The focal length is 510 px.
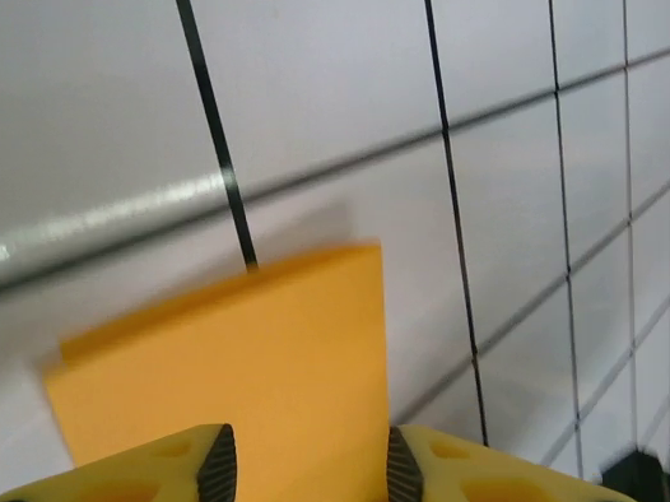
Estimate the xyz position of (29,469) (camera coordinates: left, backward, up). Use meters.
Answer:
(0.066, -0.103, -0.047)

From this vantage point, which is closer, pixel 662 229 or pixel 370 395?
pixel 370 395

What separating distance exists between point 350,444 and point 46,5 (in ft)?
0.498

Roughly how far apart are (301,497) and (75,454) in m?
0.078

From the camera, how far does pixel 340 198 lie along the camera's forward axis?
0.531ft

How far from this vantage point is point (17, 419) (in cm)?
10.1

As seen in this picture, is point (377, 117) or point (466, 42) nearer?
point (377, 117)

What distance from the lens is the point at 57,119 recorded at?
0.103 metres

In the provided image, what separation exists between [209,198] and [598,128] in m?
0.261

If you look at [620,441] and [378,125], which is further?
[620,441]

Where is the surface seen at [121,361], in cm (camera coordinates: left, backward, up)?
(4.9, -11.2, -2.5)

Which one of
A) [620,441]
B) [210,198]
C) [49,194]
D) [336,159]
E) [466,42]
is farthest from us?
[620,441]

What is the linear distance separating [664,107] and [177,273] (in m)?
0.401

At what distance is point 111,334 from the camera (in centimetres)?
11.2

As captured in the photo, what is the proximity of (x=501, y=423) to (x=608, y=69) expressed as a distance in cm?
21.4

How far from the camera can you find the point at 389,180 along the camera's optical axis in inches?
7.00

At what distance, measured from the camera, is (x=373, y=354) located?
0.174 m

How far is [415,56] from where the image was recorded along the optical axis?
182 millimetres

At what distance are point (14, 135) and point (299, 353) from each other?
9.3 cm

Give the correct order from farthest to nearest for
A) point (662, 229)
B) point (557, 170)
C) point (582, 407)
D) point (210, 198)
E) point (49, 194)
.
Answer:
1. point (662, 229)
2. point (582, 407)
3. point (557, 170)
4. point (210, 198)
5. point (49, 194)

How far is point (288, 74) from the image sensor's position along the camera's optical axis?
14.4 centimetres

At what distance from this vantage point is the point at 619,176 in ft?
1.097

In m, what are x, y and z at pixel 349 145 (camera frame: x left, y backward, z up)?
(-0.005, -0.163, 0.034)
